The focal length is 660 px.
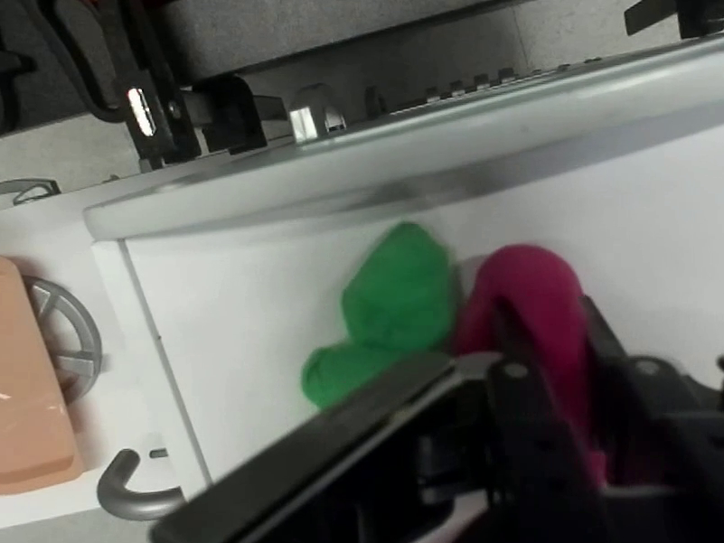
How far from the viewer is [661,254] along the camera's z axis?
0.176 m

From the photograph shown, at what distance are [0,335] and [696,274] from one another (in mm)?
610

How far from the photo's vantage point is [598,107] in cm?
12.3

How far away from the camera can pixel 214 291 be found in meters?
0.199

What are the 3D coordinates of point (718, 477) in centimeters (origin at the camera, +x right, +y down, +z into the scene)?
(4.7, 2.8, 8.4)

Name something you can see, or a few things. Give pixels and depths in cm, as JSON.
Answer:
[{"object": "magenta plushie", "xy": [531, 276], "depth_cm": 15.9}]

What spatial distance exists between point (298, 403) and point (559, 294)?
0.090 meters

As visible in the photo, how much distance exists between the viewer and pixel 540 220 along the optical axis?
0.585ft

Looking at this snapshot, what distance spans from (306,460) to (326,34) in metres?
0.241

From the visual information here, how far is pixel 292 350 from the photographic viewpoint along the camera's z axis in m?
0.200

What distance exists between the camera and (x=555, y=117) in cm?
12.4

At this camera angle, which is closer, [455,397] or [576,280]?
[455,397]

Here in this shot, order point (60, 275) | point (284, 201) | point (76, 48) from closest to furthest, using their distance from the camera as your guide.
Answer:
point (284, 201) → point (76, 48) → point (60, 275)

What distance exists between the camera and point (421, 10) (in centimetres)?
29.0

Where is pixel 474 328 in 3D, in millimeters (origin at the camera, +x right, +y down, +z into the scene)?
(27, 14, 160)

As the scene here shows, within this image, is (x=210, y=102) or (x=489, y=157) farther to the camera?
(x=210, y=102)

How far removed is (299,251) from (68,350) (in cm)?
52.0

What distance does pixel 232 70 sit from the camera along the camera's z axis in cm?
31.2
